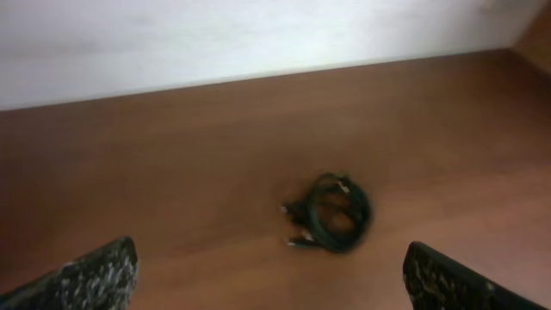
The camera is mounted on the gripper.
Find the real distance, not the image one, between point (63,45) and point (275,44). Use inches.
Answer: 17.5 in.
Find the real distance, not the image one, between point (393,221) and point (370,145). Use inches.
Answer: 7.0 in.
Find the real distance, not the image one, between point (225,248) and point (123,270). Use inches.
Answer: 15.2 in.
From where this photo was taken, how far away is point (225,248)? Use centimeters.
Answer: 45.2 cm.
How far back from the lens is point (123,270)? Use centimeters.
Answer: 8.6 cm.
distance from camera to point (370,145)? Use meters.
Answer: 0.608 m.
